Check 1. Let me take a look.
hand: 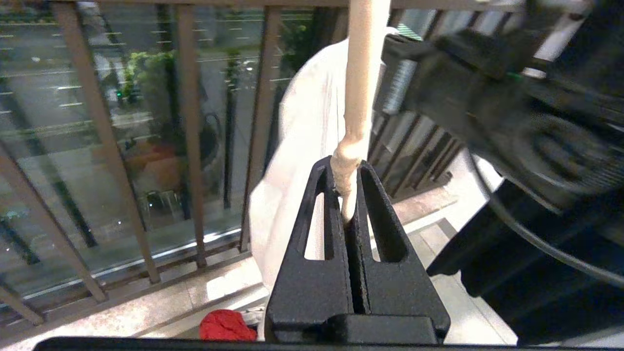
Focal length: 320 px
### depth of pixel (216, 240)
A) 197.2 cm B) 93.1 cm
B

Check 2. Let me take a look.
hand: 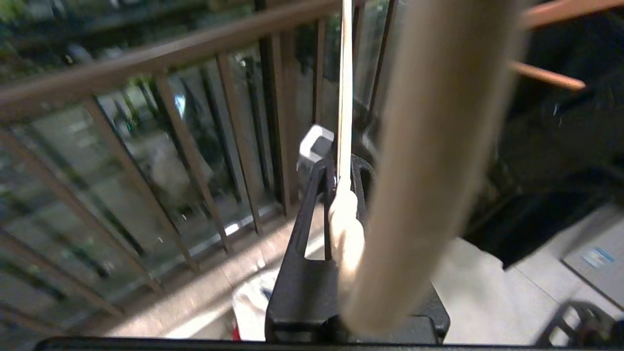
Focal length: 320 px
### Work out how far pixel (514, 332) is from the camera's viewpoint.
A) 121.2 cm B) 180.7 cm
A

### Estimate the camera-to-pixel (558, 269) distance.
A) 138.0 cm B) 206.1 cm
A

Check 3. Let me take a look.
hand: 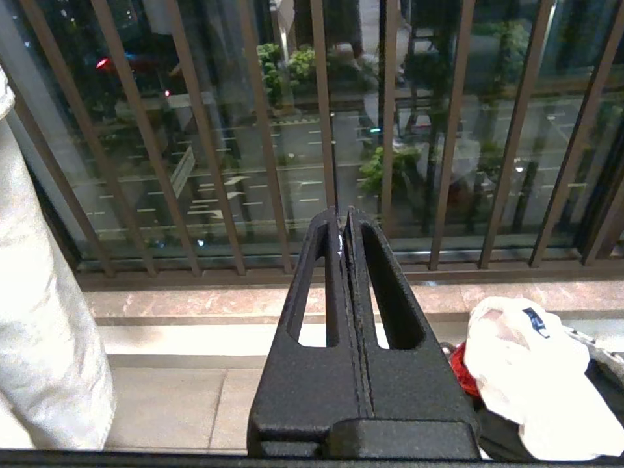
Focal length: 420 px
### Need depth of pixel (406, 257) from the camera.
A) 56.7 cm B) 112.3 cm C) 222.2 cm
B

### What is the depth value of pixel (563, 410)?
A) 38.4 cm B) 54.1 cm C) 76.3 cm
C

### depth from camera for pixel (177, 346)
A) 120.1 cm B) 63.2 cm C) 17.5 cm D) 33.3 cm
A

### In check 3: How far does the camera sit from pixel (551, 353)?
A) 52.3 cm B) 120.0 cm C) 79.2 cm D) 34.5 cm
C

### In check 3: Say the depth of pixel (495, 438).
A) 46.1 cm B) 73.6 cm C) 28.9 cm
B

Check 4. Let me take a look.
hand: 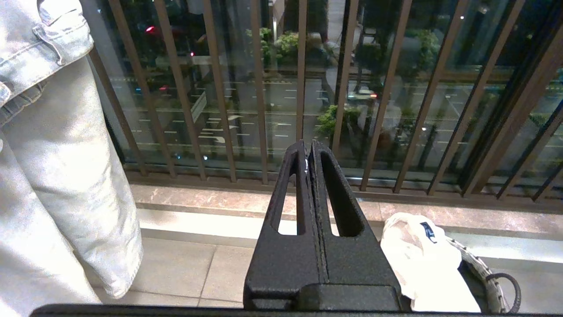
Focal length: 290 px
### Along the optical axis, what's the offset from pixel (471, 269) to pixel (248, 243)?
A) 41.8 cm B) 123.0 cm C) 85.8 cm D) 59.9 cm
A

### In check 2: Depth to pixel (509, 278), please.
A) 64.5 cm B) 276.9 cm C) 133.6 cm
C

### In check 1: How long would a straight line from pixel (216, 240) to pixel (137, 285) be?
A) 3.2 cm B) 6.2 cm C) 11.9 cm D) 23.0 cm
D

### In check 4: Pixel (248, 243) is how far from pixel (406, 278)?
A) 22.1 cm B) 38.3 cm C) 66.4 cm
C

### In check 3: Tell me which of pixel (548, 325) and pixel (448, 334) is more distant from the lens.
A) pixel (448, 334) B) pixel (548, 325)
A

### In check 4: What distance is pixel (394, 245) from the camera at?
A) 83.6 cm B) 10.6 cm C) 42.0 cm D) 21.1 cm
A

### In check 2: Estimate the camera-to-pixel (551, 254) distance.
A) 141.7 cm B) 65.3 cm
A

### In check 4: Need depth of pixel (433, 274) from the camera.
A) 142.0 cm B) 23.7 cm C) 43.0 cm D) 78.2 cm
D

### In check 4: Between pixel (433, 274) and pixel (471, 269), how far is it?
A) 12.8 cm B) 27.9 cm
A

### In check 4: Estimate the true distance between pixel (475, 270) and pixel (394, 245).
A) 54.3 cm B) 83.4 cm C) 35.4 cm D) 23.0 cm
D

